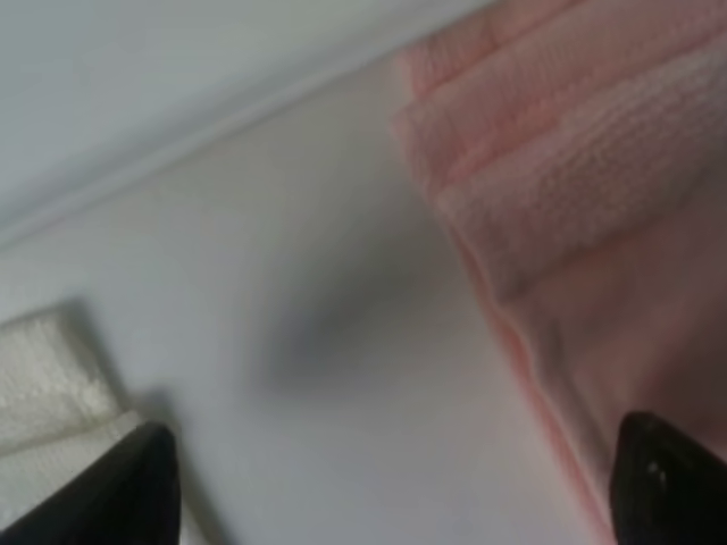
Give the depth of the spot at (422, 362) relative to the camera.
14.4 centimetres.

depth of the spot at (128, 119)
12.9 centimetres.

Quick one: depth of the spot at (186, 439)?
14.4 centimetres.

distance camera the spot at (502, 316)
13.8 centimetres.

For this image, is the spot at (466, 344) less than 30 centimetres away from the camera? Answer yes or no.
Yes.

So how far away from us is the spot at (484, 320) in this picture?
14.2 centimetres.

